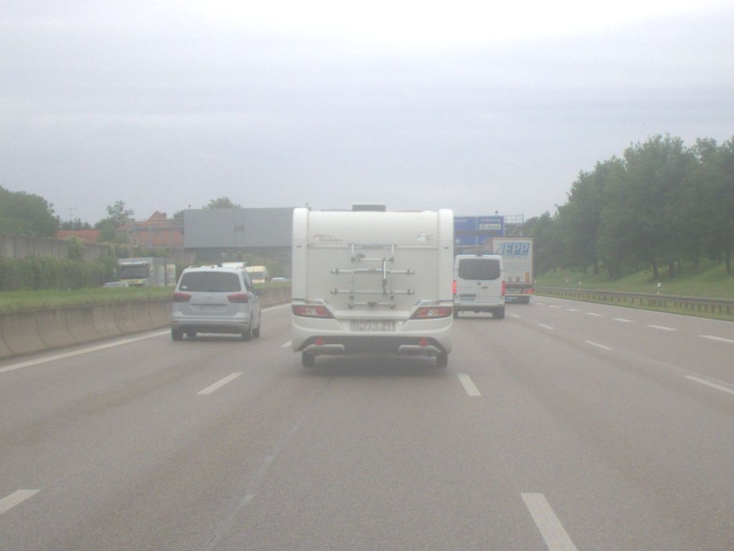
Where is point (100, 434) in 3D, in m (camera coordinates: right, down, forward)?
(-2.53, 1.50, 19.70)

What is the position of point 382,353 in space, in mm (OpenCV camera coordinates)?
(247, 1228, 32969)

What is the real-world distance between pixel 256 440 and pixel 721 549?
7761mm

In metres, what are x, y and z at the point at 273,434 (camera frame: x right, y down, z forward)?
(-0.89, 1.49, 19.61)

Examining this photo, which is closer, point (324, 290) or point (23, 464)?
point (23, 464)

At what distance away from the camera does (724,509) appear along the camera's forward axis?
13605 mm

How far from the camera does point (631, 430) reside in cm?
2054

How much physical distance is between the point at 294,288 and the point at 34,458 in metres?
13.5

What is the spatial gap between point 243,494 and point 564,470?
3066mm

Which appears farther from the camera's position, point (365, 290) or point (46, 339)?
point (46, 339)

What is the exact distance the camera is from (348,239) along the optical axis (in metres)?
30.1

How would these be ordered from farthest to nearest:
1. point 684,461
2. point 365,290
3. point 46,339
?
point 46,339
point 365,290
point 684,461

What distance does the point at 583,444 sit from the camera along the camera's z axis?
18.7 m

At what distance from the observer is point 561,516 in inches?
522

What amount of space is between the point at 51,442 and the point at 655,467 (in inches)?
214

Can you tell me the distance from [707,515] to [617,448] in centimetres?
513

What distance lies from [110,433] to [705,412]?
24.3 ft

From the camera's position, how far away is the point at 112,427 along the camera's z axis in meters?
20.2

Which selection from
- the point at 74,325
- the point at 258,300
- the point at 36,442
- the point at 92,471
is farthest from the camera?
the point at 258,300

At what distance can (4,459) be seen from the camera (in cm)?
1680

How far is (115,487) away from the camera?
14.8m

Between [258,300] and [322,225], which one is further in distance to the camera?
[258,300]

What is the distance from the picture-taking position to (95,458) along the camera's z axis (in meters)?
17.0
